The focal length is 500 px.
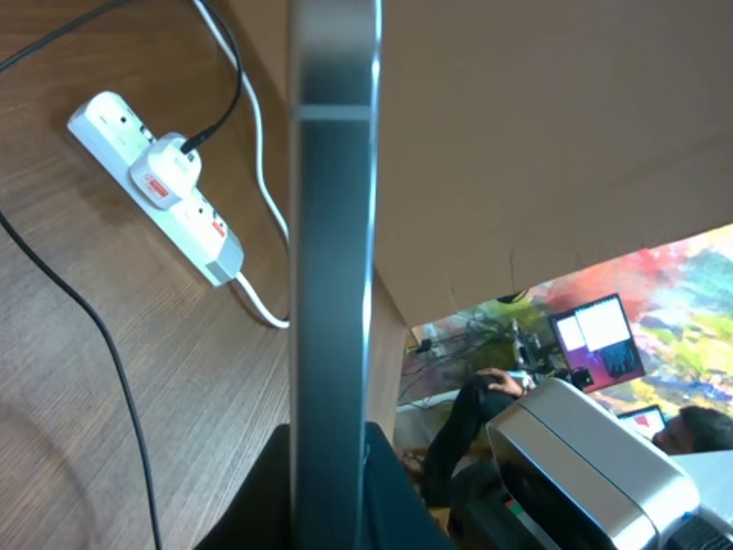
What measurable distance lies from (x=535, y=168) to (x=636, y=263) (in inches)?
69.82

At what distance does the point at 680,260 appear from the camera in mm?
2271

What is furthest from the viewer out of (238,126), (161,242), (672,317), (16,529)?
(672,317)

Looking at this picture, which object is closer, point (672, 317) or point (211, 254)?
point (211, 254)

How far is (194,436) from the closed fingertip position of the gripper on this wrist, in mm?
360

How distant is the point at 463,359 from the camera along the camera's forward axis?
2576 mm

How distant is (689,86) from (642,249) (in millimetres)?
259

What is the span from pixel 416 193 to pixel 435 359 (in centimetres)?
186.9

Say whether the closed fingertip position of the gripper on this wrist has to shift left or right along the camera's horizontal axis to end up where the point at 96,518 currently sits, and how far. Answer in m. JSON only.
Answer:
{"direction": "left", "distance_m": 0.170}

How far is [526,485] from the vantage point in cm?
14.8

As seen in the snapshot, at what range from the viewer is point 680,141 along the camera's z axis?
76.6 centimetres

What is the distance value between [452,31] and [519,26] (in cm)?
9.3

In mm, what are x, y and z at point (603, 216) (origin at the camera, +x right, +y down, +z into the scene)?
(386, -96, 839)

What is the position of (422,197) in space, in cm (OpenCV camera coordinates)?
(9.4, -13.2, 86.3)

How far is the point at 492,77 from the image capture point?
0.75 metres

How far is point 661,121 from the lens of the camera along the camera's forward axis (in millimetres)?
756

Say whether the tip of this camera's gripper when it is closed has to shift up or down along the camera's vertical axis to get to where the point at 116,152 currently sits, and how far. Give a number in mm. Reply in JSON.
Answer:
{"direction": "up", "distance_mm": 138}

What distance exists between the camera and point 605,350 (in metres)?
2.49

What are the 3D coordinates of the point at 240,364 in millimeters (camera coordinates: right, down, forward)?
(-129, 91, 497)

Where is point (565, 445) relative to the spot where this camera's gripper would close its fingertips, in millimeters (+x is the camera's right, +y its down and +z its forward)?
(57, 8, 30)

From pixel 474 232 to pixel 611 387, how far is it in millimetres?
2095

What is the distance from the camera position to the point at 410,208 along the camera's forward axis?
87.5 centimetres

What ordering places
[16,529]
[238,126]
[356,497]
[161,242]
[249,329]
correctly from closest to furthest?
[356,497] < [16,529] < [161,242] < [249,329] < [238,126]

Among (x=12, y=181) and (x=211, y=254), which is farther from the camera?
(x=211, y=254)

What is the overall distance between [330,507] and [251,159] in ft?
2.11

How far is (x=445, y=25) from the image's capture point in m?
0.73

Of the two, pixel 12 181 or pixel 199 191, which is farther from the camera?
pixel 199 191
